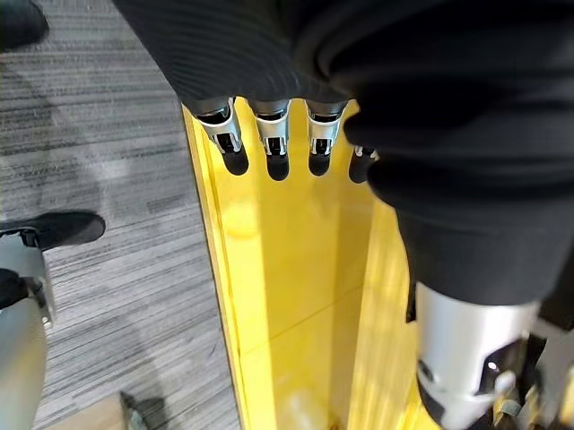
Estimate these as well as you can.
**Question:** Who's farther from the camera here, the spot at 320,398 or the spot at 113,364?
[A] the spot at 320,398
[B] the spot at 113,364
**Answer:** [A]

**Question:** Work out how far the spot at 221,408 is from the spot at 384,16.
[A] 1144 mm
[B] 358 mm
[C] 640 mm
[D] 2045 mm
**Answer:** [A]

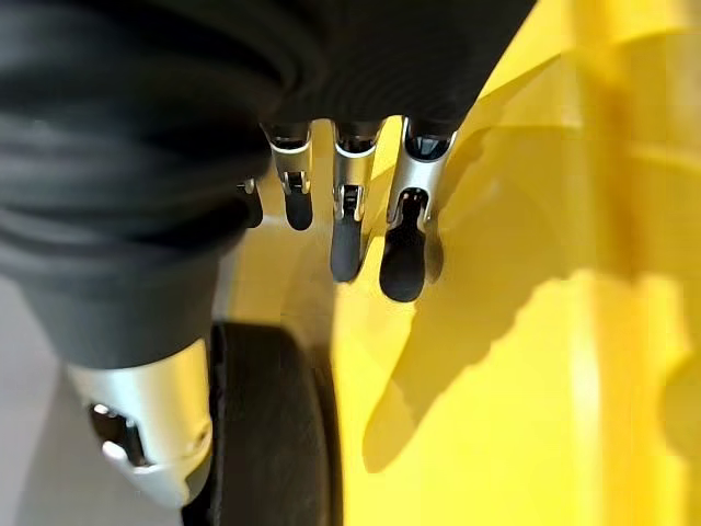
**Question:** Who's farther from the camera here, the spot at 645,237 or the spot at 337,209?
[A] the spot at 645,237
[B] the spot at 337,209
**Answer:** [B]

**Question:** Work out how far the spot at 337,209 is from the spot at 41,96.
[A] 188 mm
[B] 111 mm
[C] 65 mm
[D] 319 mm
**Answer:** [B]

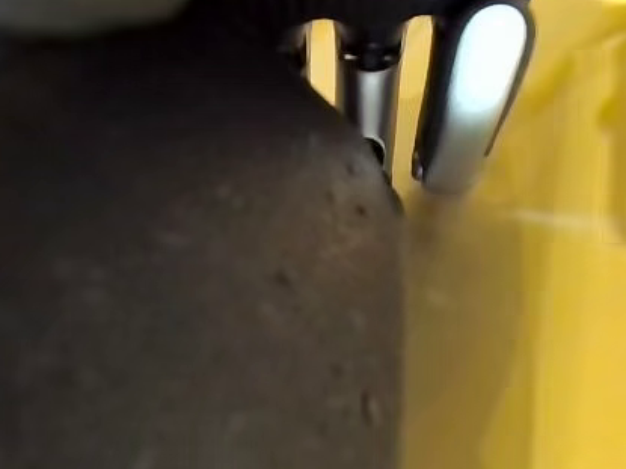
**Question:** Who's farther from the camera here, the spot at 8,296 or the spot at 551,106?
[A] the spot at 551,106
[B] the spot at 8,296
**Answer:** [A]

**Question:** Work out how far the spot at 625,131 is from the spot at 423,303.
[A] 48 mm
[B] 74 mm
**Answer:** [B]

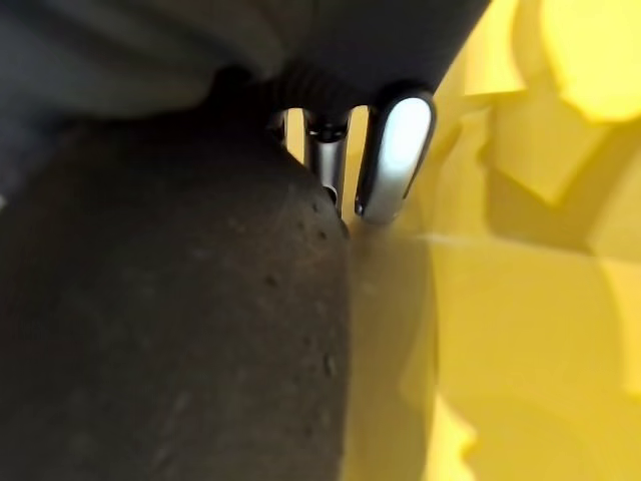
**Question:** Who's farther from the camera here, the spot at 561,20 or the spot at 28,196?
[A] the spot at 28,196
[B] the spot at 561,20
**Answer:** [B]

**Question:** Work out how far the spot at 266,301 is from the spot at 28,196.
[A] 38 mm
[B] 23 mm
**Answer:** [A]

